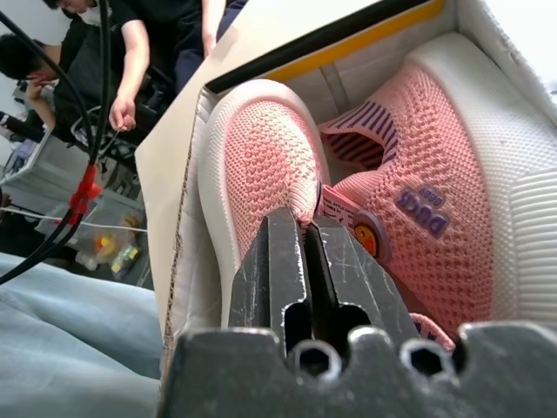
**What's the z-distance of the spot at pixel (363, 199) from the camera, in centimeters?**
11.6cm

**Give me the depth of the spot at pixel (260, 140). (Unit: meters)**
0.123m

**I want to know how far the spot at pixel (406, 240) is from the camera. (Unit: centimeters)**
10.7cm

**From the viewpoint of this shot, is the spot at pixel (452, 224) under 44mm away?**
Nope

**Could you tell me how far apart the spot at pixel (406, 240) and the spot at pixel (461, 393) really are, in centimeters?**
6.8cm

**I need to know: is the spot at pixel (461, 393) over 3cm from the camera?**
Yep

